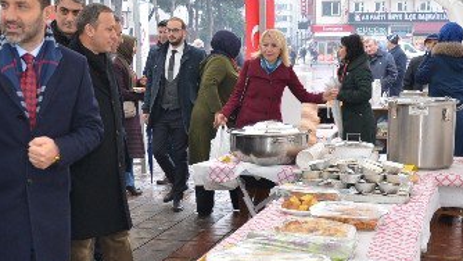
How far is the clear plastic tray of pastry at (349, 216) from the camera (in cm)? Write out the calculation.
Edges: (310, 207), (380, 220)
True span ≈ 29.2 cm
Span in the image = √((380 - 310)² + (220 - 207)²) = 71 px
Focal length ≈ 710 px
Distance from the camera = focal length · true span / span in the image = 710 · 29.2 / 71 = 292.0 cm
